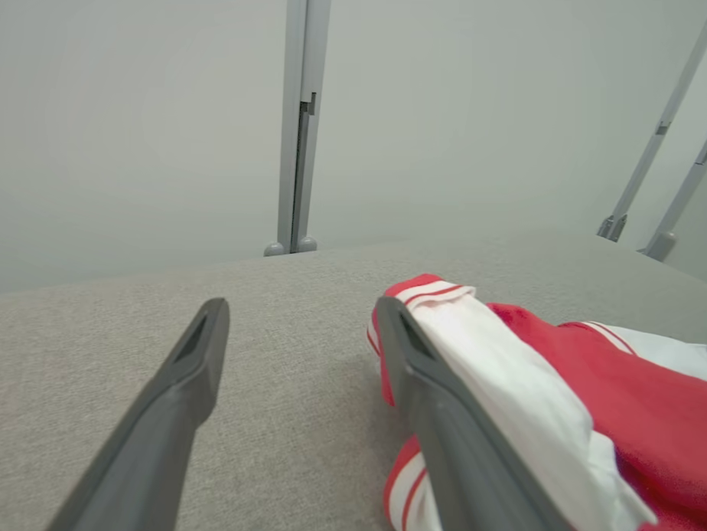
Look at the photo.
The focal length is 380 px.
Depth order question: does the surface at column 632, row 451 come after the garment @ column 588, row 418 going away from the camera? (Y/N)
Y
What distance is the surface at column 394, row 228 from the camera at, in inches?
32.6 inches
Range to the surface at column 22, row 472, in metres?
0.164 metres
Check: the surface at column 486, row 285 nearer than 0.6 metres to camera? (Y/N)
Y
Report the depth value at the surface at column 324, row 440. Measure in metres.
0.210 metres
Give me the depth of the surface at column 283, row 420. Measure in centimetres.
21.6 centimetres
